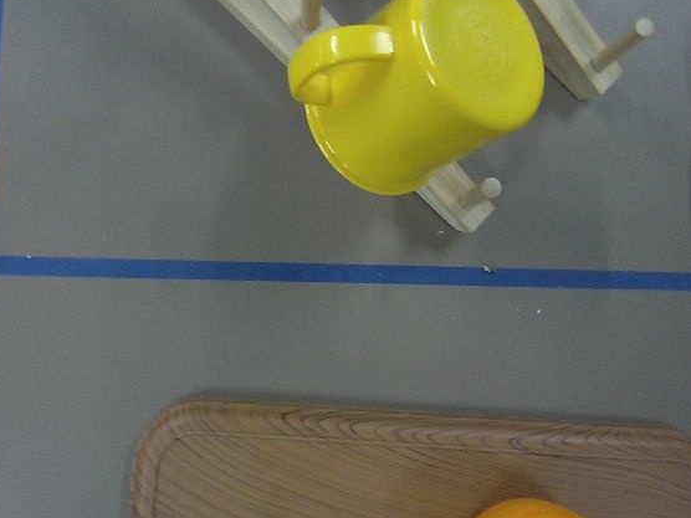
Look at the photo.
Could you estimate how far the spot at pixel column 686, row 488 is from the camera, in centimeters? 30.1 cm.
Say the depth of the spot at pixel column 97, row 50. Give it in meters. 0.301 m.
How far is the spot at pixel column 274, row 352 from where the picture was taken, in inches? 11.9 in.
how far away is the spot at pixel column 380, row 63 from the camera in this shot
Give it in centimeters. 20.3 cm.
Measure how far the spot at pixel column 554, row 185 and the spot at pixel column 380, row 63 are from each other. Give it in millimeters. 156 mm.
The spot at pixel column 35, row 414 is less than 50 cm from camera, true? Yep.
